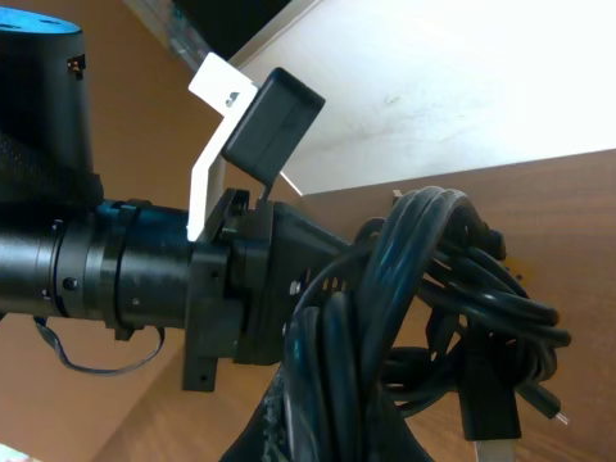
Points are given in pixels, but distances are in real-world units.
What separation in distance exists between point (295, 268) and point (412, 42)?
1.706ft

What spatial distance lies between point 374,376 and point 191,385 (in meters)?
0.115

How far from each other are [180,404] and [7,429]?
0.335 meters

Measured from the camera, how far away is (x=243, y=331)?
17.6 centimetres

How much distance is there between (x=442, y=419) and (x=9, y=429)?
85.2cm

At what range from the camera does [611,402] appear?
12.89 inches

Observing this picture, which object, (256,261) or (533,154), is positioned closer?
(256,261)

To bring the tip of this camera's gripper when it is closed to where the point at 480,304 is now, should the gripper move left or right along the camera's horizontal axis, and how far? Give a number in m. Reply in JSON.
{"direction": "right", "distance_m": 0.046}

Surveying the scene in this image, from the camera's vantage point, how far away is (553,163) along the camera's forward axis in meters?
0.575

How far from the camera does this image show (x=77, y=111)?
0.531 feet

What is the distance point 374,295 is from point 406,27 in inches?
23.17

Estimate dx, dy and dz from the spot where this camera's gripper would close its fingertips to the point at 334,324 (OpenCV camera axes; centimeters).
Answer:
(-0.2, -1.6, -1.4)

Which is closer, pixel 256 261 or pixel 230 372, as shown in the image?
pixel 256 261

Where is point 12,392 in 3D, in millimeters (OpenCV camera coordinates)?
(-574, 314, 850)

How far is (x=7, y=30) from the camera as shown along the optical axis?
0.135 metres

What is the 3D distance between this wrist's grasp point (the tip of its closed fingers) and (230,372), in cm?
74.3

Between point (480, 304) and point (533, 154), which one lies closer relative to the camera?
point (480, 304)

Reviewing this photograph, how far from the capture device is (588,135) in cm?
52.3

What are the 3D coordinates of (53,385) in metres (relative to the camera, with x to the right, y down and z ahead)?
(-0.519, 0.317, 0.887)

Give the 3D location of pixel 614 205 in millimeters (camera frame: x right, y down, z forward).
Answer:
(355, -29, 456)

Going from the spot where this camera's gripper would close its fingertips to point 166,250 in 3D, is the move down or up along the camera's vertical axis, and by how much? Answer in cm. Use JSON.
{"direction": "up", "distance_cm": 2.6}

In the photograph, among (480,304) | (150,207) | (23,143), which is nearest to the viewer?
(480,304)

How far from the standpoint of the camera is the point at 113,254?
0.173 metres

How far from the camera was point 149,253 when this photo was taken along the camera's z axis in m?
0.176

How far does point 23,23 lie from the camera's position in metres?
0.149

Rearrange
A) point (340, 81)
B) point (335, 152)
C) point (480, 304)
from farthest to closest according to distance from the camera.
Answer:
point (335, 152) → point (340, 81) → point (480, 304)
